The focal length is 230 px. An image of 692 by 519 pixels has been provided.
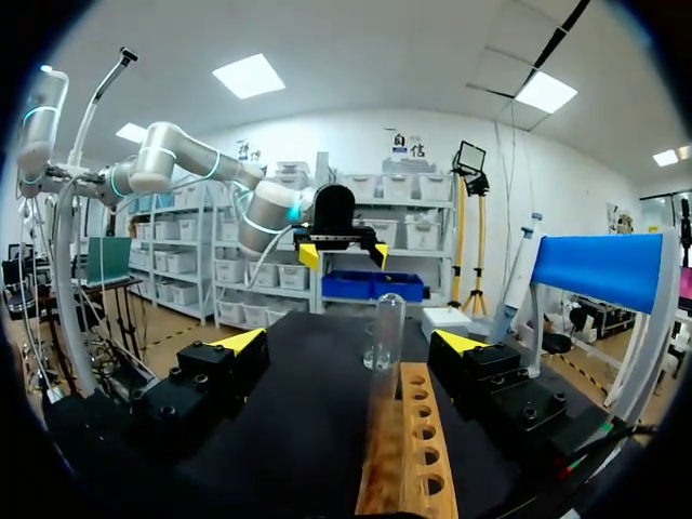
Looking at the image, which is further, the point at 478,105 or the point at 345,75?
the point at 478,105

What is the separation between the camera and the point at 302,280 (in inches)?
81.00

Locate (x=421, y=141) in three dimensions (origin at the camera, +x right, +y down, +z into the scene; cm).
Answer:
(79.9, -127.2, 228.4)

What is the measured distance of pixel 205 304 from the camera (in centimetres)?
226.7

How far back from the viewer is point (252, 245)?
1.589 ft

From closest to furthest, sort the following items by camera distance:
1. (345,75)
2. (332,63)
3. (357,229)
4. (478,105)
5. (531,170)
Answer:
(357,229), (332,63), (345,75), (478,105), (531,170)

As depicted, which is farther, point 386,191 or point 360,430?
point 386,191

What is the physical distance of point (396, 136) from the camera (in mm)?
2324

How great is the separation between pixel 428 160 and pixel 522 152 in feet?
4.512

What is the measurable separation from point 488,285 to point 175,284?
3.901 m

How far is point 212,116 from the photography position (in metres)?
2.261

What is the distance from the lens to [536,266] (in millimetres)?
252

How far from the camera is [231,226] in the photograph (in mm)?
2144

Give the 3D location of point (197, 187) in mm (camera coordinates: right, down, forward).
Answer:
(-1778, -760, 2136)

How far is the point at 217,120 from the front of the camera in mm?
2406

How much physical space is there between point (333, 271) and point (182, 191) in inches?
84.58

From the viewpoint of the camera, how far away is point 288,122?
250.7 cm

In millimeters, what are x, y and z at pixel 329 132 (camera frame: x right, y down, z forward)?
(-254, -1430, 2432)

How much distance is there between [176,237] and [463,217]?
132.53 inches

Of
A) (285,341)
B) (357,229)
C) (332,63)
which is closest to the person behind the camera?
(357,229)

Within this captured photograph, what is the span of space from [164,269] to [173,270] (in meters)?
0.240

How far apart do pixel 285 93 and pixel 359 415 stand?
9.137 feet

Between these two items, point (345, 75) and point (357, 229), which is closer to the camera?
point (357, 229)
